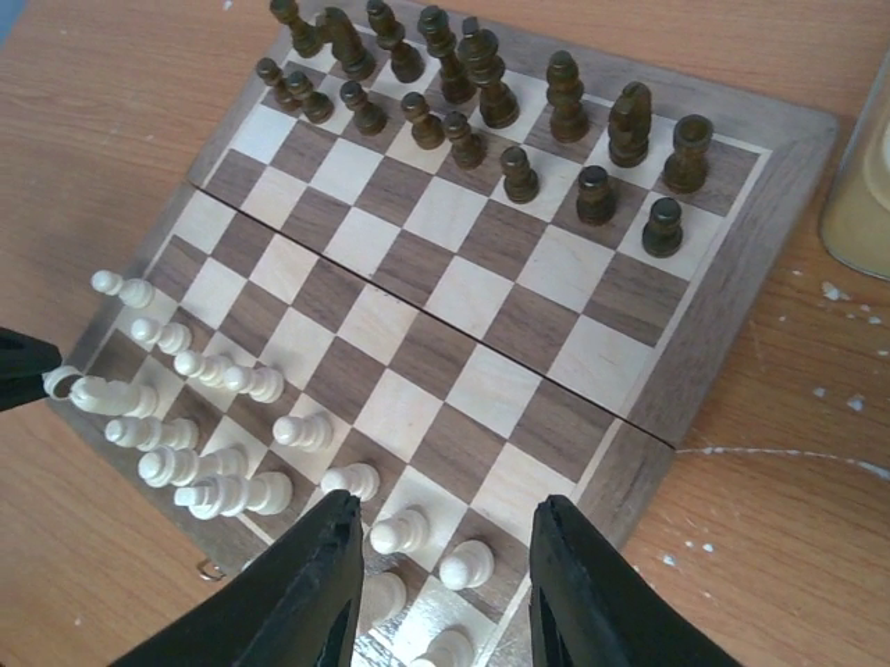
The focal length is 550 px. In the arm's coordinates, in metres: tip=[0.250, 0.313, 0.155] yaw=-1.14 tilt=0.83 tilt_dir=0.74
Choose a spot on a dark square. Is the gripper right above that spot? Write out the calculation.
Dark square: at (561, 430)
Spot straight below the gripper: (553, 505)
Gap right in the picture ≈ 0.004 m
Gap up in the picture ≈ 0.029 m
Picture right, in the arm's axes = (cos(yaw), sin(yaw)) = (cos(-1.14), sin(-1.14)) = (0.418, -0.909)
Picture up, in the arm's axes = (-sin(yaw), cos(yaw)) = (0.909, 0.418)
Move = gap right × picture right + gap up × picture up = 0.004 × (0.418, -0.909) + 0.029 × (0.909, 0.418) = (0.028, 0.008) m
Target = tip + move = (0.250, 0.313) + (0.028, 0.008) = (0.278, 0.321) m
Distance to move = √(0.028² + 0.008²) = 0.029 m
Lined up (within 0.02 m)? 0.029 ≥ 0.02, so no
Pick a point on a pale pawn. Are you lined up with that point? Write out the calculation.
Pale pawn: at (467, 566)
Spot straight below the gripper: (553, 505)
Gap right in the picture ≈ -0.026 m
Gap up in the picture ≈ -0.019 m
Picture right, in the arm's axes = (cos(yaw), sin(yaw)) = (cos(-1.14), sin(-1.14)) = (0.418, -0.909)
Picture up, in the arm's axes = (-sin(yaw), cos(yaw)) = (0.909, 0.418)
Move = gap right × picture right + gap up × picture up = -0.026 × (0.418, -0.909) + (-0.019) × (0.909, 0.418) = (-0.028, 0.016) m
Target = tip + move = (0.250, 0.313) + (-0.028, 0.016) = (0.222, 0.329) m
Distance to move = √((-0.028)² + 0.016²) = 0.032 m
Lined up (within 0.02 m)? 0.032 ≥ 0.02, so no
